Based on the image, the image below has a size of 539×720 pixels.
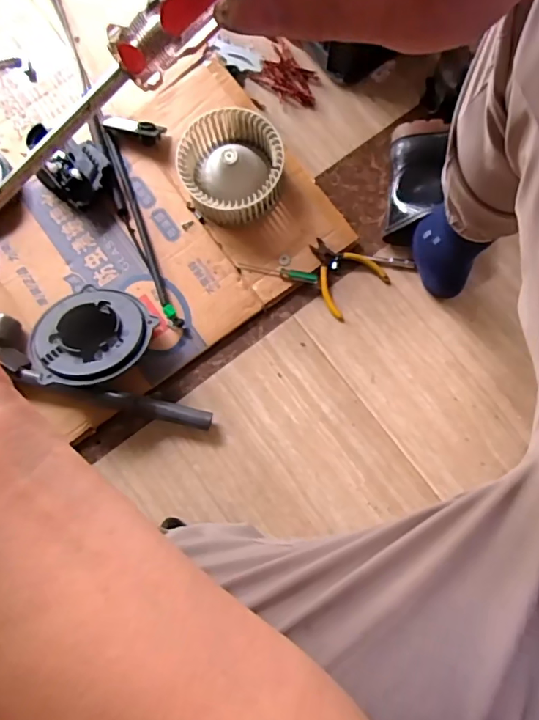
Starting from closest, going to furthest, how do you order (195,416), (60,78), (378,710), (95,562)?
(95,562) < (378,710) < (195,416) < (60,78)

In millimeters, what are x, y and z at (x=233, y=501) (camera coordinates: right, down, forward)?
(-50, 194, 683)

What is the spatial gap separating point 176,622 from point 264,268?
607mm

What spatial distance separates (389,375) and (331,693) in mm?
558

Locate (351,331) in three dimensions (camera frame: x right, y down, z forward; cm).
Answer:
(11.9, -4.2, 72.2)

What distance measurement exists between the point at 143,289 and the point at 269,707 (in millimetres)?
639

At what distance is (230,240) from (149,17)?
0.578 m

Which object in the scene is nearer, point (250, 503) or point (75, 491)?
point (75, 491)

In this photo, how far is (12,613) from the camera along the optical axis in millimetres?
131

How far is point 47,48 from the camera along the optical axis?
0.797 m

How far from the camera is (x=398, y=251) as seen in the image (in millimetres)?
742

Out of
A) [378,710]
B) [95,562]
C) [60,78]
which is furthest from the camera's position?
[60,78]

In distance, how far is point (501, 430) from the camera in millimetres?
689

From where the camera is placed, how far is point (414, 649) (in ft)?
0.790

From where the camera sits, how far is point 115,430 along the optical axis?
2.330 ft

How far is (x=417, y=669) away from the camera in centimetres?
23.5

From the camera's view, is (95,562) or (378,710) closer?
(95,562)

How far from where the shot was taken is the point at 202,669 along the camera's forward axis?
14.7cm

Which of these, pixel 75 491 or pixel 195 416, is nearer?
pixel 75 491

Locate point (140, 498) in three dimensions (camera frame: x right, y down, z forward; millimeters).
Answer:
(-179, 192, 693)

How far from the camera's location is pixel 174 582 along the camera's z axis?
15.9cm

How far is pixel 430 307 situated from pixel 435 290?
3.4 cm

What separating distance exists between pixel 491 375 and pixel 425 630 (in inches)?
20.66
